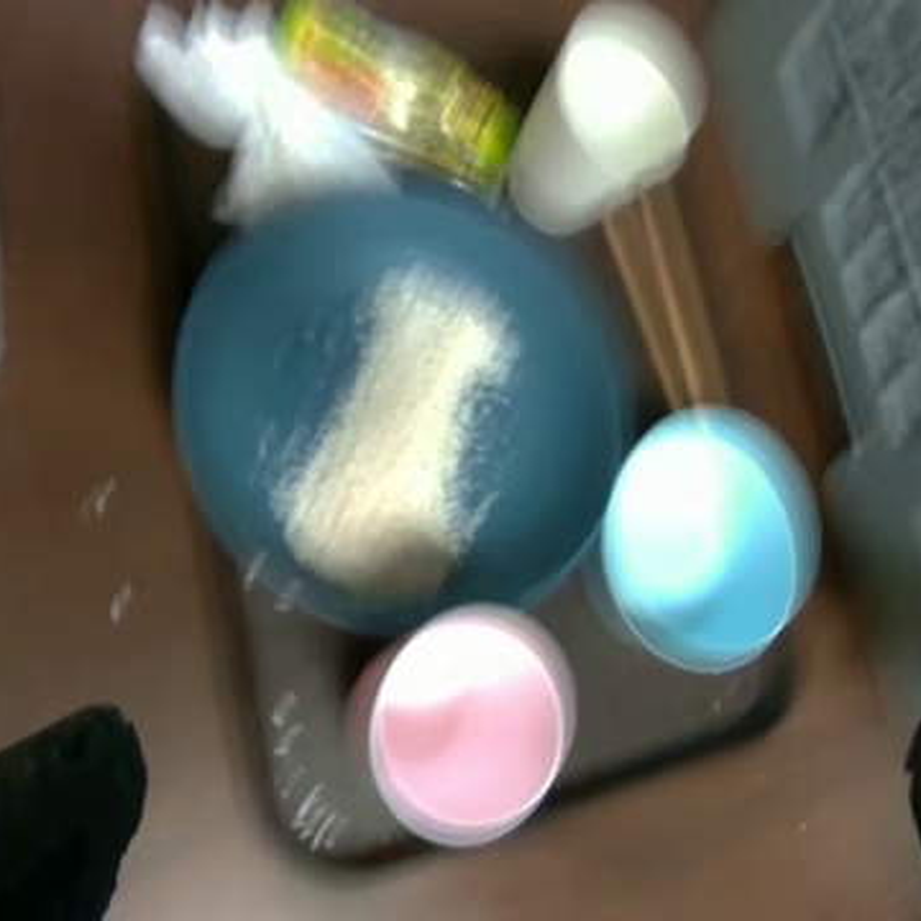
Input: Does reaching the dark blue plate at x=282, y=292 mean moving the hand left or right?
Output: left
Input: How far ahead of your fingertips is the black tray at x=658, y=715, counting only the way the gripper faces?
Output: 10.2 inches
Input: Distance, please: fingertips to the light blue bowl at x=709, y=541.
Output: 15.2 inches
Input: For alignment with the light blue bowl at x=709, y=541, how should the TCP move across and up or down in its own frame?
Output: 4.1 inches right and 6.8 inches down
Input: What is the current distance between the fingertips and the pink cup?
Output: 11.6 inches
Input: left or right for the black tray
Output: right
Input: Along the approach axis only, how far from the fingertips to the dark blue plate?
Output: 11.9 inches
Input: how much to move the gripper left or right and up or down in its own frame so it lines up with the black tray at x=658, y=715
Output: 2.7 inches right and 9.3 inches down
